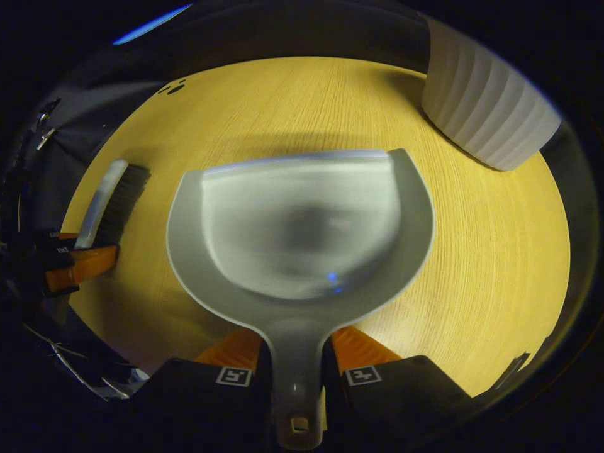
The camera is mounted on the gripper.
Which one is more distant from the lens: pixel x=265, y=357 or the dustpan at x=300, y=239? The dustpan at x=300, y=239.
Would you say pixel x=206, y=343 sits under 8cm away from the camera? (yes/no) No.
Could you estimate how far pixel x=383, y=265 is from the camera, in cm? 15cm.
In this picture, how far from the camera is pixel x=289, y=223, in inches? 7in.
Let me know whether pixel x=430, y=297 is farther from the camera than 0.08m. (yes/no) Yes.
